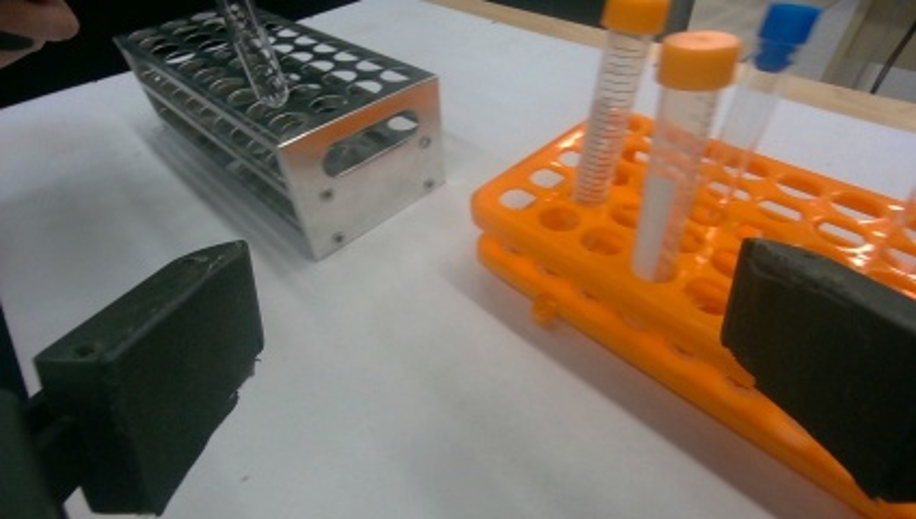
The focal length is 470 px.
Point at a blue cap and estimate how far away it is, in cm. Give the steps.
Location: (787, 35)
Edge pixels: (763, 25), (802, 44)
Size in pixels = √((802 − 763)² + (44 − 25)²) = 43 px
Physical size ≈ 1.4 cm
Distance = focal length × physical size / size in pixels = 470 × 1.4 / 43 = 15.3 cm
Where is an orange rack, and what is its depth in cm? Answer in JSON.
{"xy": [554, 245], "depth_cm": 19.4}
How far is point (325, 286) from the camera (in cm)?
25.1
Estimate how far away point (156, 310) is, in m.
0.063
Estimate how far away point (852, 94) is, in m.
0.412
